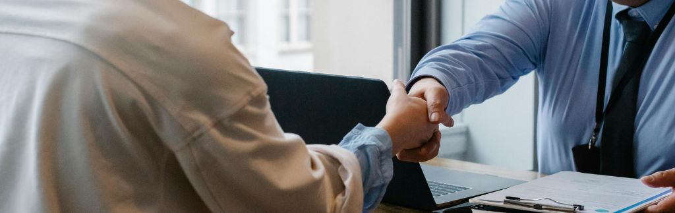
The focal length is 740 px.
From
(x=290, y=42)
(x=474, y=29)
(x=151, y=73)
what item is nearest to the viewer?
(x=151, y=73)

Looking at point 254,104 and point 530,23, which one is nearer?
point 254,104

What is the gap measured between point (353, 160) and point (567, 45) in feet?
3.61

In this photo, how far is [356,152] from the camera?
39.0 inches

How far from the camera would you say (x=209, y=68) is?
768mm

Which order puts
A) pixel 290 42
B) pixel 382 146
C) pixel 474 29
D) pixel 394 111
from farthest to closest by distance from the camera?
pixel 290 42 → pixel 474 29 → pixel 394 111 → pixel 382 146

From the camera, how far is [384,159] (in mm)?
1028

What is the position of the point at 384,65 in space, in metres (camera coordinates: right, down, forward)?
(0.23, -0.20, 3.68)

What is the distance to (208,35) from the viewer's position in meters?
0.79

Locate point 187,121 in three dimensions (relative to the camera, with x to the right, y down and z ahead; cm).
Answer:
(-15, 2, 76)

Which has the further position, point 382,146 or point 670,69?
point 670,69

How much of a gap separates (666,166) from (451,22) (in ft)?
7.27

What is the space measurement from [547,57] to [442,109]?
1.78 ft

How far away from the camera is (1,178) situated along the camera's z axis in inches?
31.8

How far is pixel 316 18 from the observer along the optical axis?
139 inches

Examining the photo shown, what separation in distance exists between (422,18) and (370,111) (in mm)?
2501

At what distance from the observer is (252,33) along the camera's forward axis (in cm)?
325

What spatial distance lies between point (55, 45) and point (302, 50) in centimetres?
279

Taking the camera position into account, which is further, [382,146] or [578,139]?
[578,139]

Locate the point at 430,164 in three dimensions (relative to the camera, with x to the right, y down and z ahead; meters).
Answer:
(0.24, 0.15, 1.94)

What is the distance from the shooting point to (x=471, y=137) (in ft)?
13.1

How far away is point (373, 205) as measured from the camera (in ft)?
3.44

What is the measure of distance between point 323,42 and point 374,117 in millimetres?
2286
